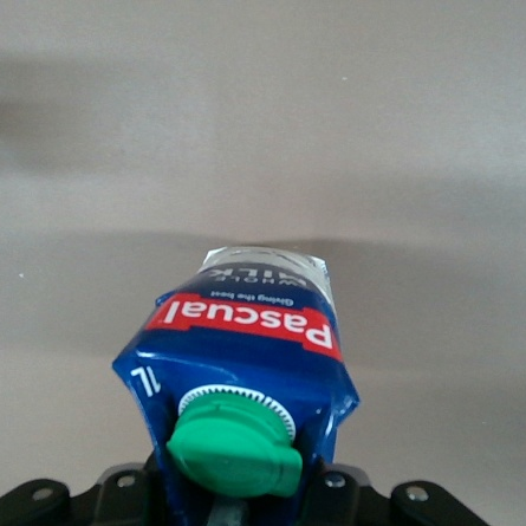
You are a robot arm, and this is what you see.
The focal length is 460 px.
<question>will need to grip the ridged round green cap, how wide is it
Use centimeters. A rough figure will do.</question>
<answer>~3 cm</answer>
